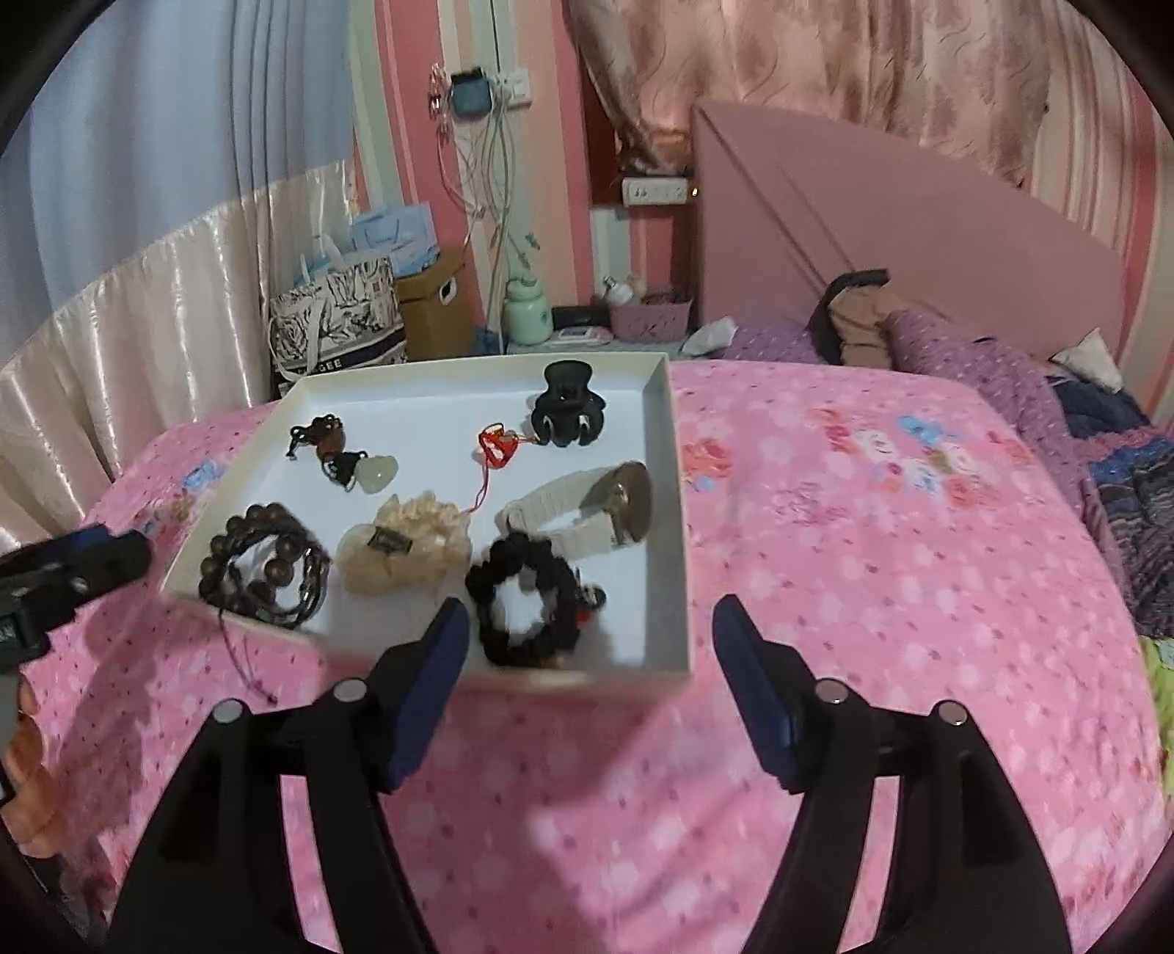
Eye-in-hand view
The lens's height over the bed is 20.4 centimeters.
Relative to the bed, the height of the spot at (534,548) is 3.1 centimeters.
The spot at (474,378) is 1.5 centimeters above the bed.
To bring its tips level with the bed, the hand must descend 8.6 centimeters.
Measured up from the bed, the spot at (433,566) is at 2.6 centimeters.
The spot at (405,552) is 2.7 centimeters above the bed.
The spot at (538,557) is 3.0 centimeters above the bed.
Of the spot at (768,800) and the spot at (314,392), the spot at (314,392) is higher.
